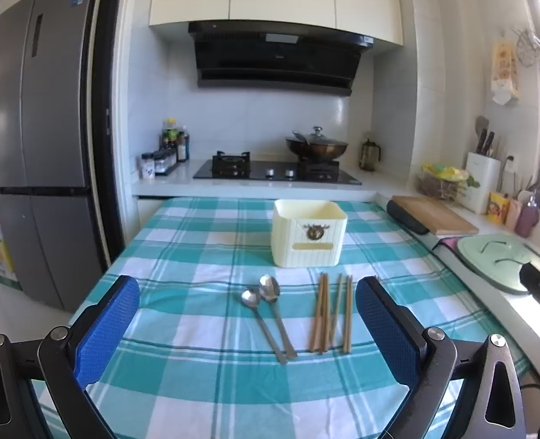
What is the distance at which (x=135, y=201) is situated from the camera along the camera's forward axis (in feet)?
3.123

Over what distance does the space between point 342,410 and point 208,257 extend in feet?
1.483

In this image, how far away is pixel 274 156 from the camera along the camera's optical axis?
1.503 metres

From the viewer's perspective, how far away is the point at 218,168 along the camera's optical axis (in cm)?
115.5

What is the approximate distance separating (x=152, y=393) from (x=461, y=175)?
1208mm

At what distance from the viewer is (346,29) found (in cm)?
91.8

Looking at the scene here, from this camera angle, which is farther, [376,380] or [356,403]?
[376,380]

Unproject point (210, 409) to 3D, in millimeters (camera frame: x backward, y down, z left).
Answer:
(-256, 244, 69)

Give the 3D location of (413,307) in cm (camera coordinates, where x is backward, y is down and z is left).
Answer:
(-45.7, 18.5, -30.3)

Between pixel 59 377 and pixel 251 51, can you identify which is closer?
pixel 59 377

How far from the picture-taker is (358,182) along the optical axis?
1.117 meters

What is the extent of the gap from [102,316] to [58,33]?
1.241 metres

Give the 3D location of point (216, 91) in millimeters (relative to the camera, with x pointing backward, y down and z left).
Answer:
(-1324, -730, 300)

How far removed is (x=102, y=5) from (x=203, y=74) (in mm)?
688

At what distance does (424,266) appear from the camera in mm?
593

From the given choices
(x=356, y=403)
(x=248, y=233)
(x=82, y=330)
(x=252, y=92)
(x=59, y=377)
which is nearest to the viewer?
(x=59, y=377)

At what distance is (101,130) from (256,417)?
3.207ft

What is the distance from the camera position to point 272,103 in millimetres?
1382

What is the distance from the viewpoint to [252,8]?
2.795ft

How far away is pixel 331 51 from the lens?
1100mm

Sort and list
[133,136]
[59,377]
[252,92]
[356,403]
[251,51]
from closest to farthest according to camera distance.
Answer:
[59,377] → [356,403] → [133,136] → [251,51] → [252,92]

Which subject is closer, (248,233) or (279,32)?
(248,233)

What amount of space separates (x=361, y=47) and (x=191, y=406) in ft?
4.707
